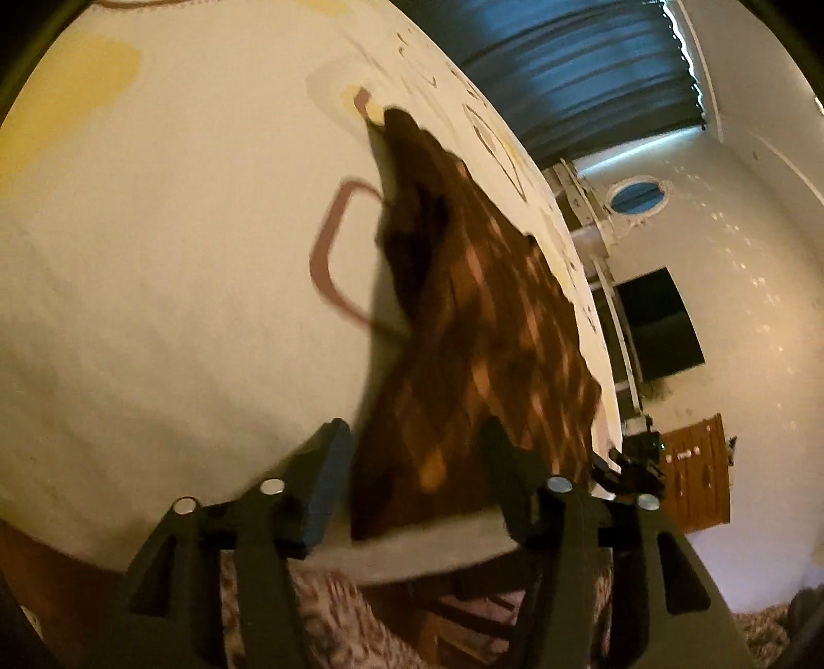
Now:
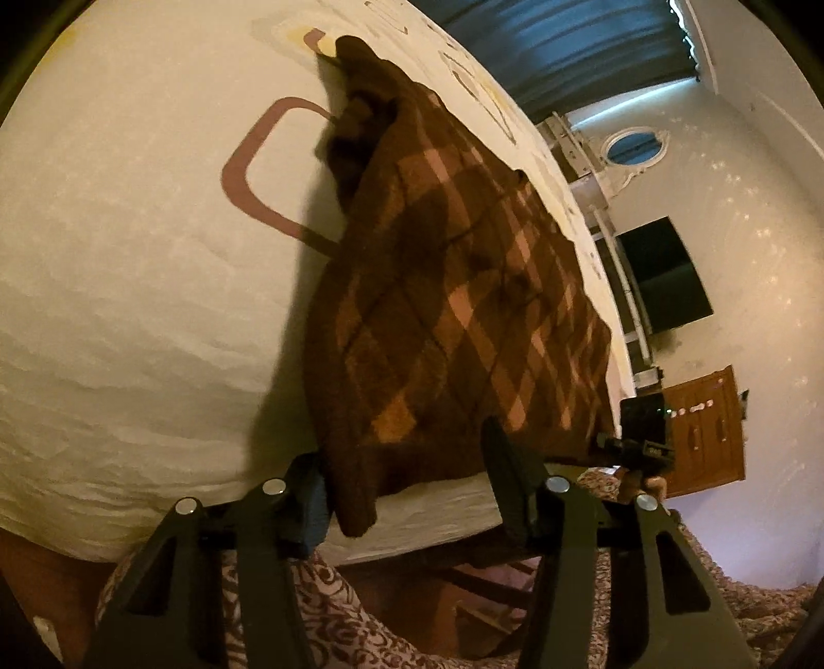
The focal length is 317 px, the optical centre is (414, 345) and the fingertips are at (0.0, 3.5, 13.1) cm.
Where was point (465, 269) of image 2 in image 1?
[487, 349]
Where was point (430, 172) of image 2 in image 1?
[470, 274]
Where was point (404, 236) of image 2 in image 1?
[449, 334]
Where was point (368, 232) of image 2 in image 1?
[428, 335]
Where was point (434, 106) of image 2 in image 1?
[464, 181]
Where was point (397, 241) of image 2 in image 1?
[444, 338]
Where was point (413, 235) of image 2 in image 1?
[455, 331]
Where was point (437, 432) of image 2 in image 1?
[459, 476]
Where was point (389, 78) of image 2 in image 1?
[435, 169]
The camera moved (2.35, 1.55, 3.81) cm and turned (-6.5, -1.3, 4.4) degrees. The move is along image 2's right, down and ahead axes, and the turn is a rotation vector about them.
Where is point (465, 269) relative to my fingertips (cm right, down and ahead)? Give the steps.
In image 1: (487, 349)
Lens distortion: small
Corrected for the turn = (487, 349) rotated by (6.5, 1.3, -4.4) degrees = (494, 307)
Disparity in y = 307 - 269 = 38 px
Pixels from centre = 307 - 345 = -38 px
Depth = (focal length * move down - pixels from centre * move ahead) / disparity = (317 * 1.55 - (-38) * 3.81) / 38 = (491.35 - (-144.78)) / 38 = 636.13 / 38 = 16.7 cm
Right of the camera = (x - centre x) * depth / focal length = (465 - 414) * 16.7 / 317 = 2.7 cm
Down from the camera = (y - centre y) * depth / focal length = (269 - 345) * 16.7 / 317 = -4.0 cm
Offset = (right, down, depth) - fingertips = (2.7, -4.0, 16.7) - (0.0, 3.5, 13.1) = (2.7, -7.5, 3.6) cm
Between the fingers? no
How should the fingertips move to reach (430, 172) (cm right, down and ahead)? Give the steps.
In image 1: (470, 274)
Lens distortion: too large to triangulate
Depth by eye ~ 16.1 cm
Right of the camera ~ 0.9 cm
Down from the camera ~ -9.9 cm
Offset = (right, down, depth) - fingertips = (0.9, -9.9, 16.1) - (0.0, 3.5, 13.1) = (0.9, -13.4, 3.0) cm
Between the fingers? no
